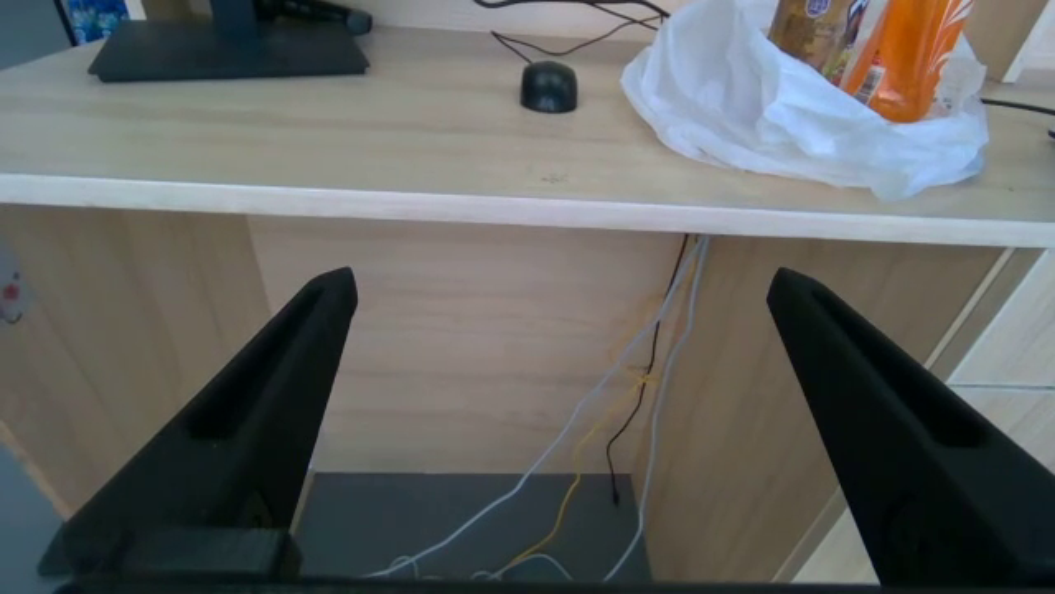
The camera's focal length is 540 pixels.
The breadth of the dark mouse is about 4.6 centimeters.
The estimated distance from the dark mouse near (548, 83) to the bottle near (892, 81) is 28.5 centimeters.
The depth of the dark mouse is 45.0 centimeters.
